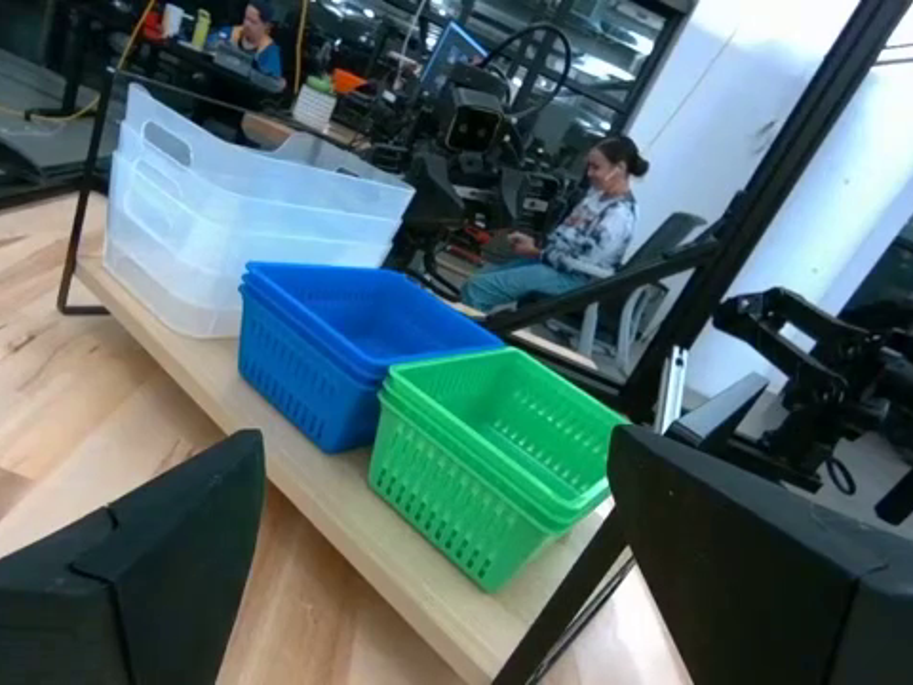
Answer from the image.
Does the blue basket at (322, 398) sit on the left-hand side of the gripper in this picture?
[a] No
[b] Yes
[b]
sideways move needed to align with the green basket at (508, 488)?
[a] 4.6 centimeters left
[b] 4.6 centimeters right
[b]
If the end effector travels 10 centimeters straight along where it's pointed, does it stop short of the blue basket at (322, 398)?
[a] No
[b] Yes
[b]
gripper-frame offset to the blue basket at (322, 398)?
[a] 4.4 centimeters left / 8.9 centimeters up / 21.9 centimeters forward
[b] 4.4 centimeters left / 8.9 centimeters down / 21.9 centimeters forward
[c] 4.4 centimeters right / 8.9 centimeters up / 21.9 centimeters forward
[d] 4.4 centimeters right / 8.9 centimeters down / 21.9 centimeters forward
[b]
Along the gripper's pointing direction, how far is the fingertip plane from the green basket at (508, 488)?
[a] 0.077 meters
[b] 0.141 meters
[b]
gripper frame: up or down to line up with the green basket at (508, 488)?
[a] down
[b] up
[a]
